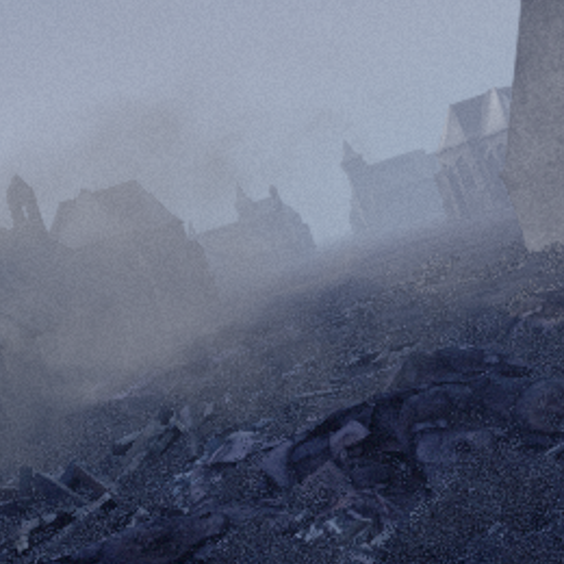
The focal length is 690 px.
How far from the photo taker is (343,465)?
9015 mm

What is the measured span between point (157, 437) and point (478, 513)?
687 centimetres

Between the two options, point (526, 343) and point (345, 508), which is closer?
point (345, 508)

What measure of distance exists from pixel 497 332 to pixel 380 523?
7166 mm

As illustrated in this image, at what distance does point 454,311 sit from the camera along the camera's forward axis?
19.3 meters

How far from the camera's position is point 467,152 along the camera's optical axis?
74.4 m

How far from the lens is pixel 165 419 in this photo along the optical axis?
13.6m

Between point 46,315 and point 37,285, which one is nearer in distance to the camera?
point 46,315

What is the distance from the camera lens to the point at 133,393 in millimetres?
22346

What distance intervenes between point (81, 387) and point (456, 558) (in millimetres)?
20783

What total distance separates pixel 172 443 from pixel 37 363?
1010 centimetres

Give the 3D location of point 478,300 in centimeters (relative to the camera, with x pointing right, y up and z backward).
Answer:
(541, -34, -2081)

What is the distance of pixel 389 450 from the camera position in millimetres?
9133

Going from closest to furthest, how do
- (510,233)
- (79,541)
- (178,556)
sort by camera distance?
(178,556)
(79,541)
(510,233)

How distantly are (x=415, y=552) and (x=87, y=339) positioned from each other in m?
23.3

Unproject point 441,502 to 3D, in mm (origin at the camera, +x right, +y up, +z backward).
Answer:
(1464, -2039, -7293)

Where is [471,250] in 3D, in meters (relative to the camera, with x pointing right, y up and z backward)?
(9.50, 1.92, -37.32)

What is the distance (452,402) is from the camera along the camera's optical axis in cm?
922

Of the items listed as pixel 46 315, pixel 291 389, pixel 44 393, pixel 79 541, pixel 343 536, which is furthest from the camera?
pixel 46 315

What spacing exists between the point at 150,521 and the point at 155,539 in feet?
2.34

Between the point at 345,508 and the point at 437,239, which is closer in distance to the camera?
the point at 345,508

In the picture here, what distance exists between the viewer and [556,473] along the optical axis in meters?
7.57

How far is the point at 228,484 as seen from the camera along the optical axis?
32.8 ft
